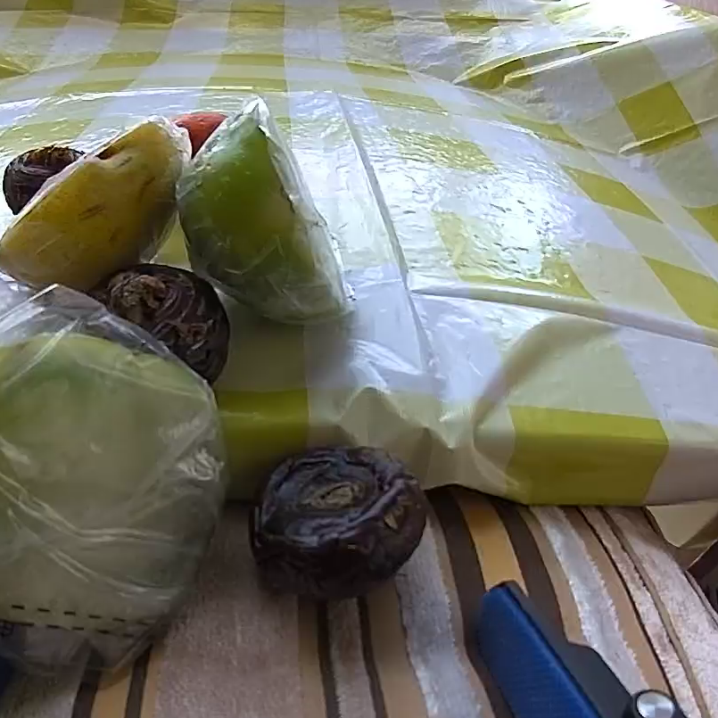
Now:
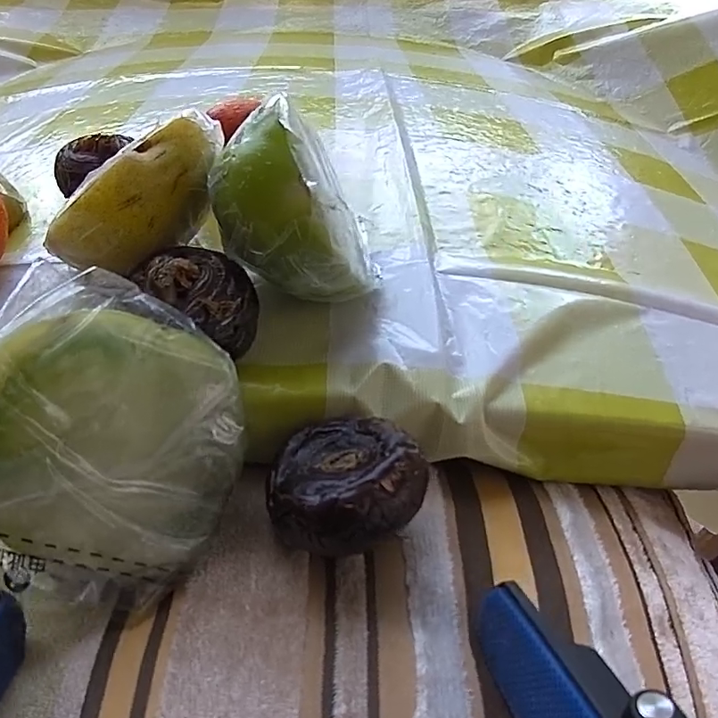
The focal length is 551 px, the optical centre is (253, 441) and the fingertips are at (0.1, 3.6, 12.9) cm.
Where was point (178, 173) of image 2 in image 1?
[145, 182]
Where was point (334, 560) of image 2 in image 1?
[326, 604]
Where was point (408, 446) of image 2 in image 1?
[407, 477]
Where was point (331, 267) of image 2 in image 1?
[313, 287]
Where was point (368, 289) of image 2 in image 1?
[345, 311]
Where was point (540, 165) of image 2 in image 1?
[501, 185]
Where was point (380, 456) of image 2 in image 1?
[378, 489]
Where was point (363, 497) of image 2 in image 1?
[366, 536]
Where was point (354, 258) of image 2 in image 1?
[334, 277]
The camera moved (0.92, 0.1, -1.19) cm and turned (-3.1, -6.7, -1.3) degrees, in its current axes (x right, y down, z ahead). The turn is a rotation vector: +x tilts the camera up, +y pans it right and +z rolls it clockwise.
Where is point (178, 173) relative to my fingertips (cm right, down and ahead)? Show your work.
Same point in image 1: (145, 182)
Lens distortion: large, but it mostly cancels out here
Without the rotation = (145, 182) rotated by (3.1, 6.7, 1.3) degrees = (215, 147)
Disparity in x = 215 - 178 = 37 px
Pixels from centre = 215 - 253 = -38 px
Depth = (focal length · move right - pixels from centre · move ahead) / disparity = (551 · 0.92 - (-38) · (-1.19)) / 37 = (506.92 - 45.22) / 37 = 461.7 / 37 = 12.5 cm
Right of the camera ≈ -1.9 cm
Down from the camera ≈ -6.7 cm
Offset = (right, down, depth) - fingertips = (-1.9, -6.7, 12.5) - (0.1, 3.6, 12.9) = (-2.0, -10.3, -0.4) cm
Between the fingers? no
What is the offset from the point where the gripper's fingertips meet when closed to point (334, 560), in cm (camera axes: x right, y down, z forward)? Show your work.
Same point in image 1: (326, 604)
Lens distortion: small
Without the rotation = (326, 604) rotated by (3.1, 6.7, 1.3) degrees = (388, 578)
Disparity in x = 388 - 334 = 54 px
Pixels from centre = 388 - 253 = 135 px
Depth = (focal length · move right - pixels from centre · move ahead) / disparity = (551 · 0.92 - 135 · (-1.19)) / 54 = (506.92 - (-160.65)) / 54 = 667.57 / 54 = 12.4 cm
Right of the camera = (x - centre x) · depth / focal length = (334 - 253) · 12.4 / 551 = 1.8 cm
Down from the camera = (y - centre y) · depth / focal length = (560 - 441) · 12.4 / 551 = 2.7 cm
Offset = (right, down, depth) - fingertips = (1.8, 2.7, 12.4) - (0.1, 3.6, 12.9) = (1.7, -0.9, -0.5) cm
Between the fingers? maybe
